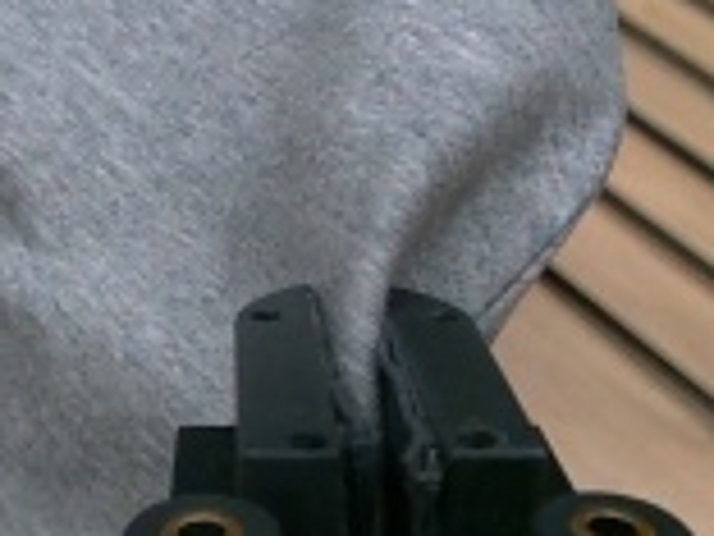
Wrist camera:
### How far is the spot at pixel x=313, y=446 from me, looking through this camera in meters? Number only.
0.080

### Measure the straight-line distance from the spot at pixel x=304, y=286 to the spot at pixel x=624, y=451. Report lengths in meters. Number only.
0.128

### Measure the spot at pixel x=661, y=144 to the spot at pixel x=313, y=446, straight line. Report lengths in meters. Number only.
0.226

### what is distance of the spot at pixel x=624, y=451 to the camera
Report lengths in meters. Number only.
0.219

